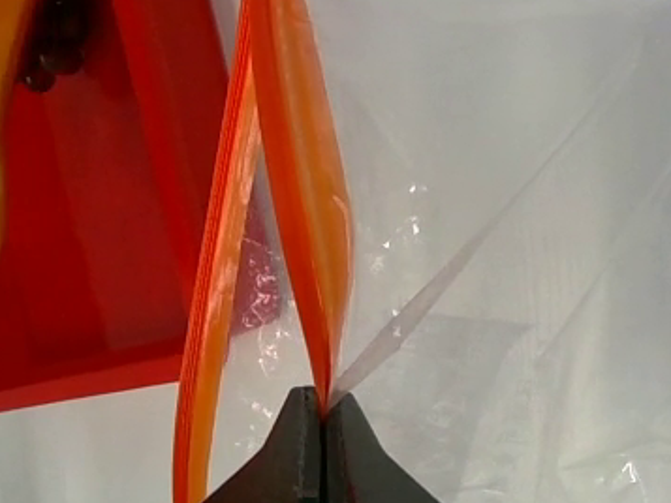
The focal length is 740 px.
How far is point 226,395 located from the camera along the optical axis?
1.427 feet

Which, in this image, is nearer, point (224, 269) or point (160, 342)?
point (224, 269)

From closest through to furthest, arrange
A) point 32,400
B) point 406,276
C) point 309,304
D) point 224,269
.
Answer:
point 309,304, point 224,269, point 406,276, point 32,400

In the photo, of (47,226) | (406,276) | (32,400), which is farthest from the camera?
(47,226)

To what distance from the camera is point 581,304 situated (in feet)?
1.01

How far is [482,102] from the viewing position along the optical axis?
12.88 inches

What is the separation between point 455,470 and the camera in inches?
13.85

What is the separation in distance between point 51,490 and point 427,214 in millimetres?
396

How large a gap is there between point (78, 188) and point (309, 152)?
38.3 cm

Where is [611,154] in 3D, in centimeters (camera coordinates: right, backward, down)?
(11.0, -29.7, -3.8)

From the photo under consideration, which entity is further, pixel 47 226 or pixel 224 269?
pixel 47 226

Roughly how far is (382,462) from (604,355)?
0.756ft

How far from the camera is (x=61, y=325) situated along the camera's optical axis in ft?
1.72

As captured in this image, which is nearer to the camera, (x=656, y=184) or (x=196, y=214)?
(x=656, y=184)

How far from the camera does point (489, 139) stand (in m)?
0.33

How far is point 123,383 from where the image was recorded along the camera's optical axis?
374 millimetres

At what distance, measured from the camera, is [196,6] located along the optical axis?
0.39m

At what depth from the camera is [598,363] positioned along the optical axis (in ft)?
1.01

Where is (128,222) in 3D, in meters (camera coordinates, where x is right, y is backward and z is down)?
(-0.131, -0.467, -0.018)

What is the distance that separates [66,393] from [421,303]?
0.670ft

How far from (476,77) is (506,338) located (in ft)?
0.38

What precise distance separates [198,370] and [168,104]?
0.19 meters

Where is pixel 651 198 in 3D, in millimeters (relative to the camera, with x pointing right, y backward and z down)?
(123, -290, -21)
